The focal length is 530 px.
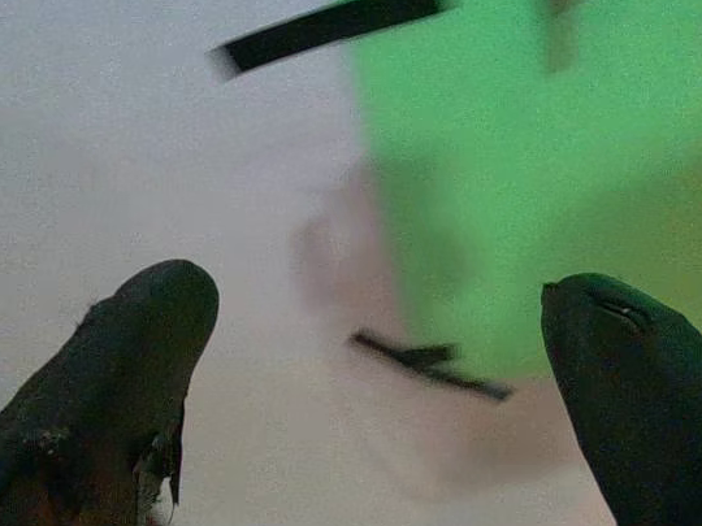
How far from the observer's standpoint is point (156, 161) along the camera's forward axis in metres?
0.275

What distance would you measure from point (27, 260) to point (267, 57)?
0.695 ft

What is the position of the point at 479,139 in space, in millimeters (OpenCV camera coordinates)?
(60, -59, 251)

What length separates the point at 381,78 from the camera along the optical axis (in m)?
0.237

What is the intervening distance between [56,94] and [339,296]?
0.187m

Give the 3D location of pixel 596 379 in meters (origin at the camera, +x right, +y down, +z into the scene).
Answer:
(0.038, 0.018, 0.083)

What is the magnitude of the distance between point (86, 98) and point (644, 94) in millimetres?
259

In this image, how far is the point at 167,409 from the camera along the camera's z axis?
0.080 meters

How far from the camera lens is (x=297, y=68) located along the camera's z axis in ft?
0.779

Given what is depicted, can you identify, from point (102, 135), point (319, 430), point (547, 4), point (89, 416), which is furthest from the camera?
point (319, 430)

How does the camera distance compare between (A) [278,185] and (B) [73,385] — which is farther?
(A) [278,185]

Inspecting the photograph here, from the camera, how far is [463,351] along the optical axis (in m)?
0.342

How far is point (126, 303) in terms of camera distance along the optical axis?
8.0cm

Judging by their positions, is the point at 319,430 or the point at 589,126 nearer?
the point at 589,126

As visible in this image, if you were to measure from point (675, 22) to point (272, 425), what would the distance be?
35.6 centimetres

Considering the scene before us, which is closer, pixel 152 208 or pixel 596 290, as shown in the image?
pixel 596 290

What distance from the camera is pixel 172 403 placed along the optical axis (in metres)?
0.082

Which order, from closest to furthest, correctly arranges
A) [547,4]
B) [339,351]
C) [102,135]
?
1. [547,4]
2. [102,135]
3. [339,351]

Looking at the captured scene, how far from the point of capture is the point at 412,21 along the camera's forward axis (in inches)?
8.69

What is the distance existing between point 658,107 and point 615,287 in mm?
185

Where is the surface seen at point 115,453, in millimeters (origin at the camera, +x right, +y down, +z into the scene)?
(-30, 24, 65)

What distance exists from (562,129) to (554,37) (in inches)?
1.69

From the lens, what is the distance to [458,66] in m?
0.230
